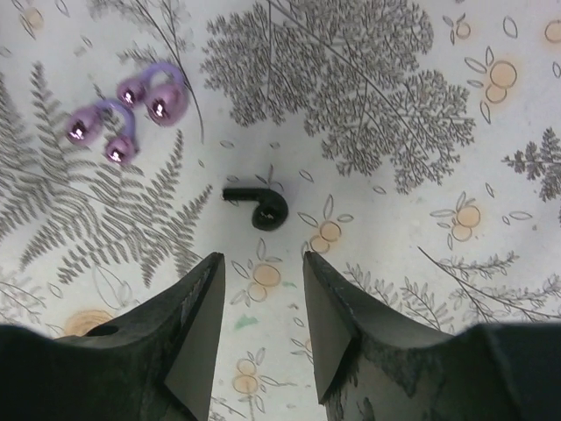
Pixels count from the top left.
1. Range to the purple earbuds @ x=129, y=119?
I'd say 17 cm.
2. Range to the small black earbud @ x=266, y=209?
I'd say 17 cm.
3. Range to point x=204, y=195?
I'd say 18 cm.
